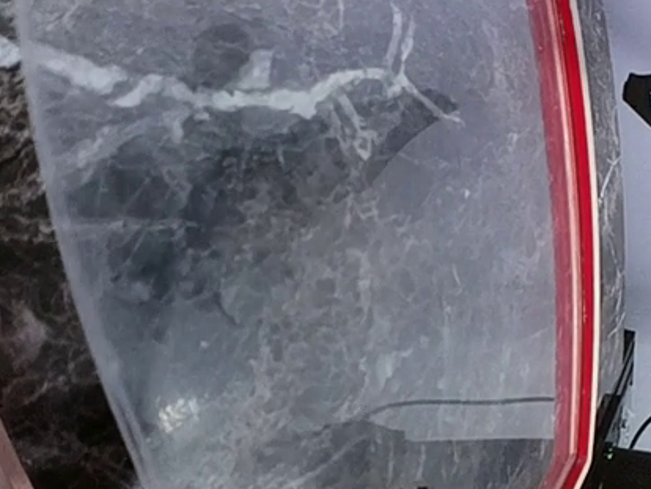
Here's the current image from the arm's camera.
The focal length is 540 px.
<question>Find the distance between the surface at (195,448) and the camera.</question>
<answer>11.0 cm</answer>
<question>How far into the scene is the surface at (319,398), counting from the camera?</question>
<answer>14.2 cm</answer>
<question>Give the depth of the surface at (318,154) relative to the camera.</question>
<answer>13.7 cm</answer>
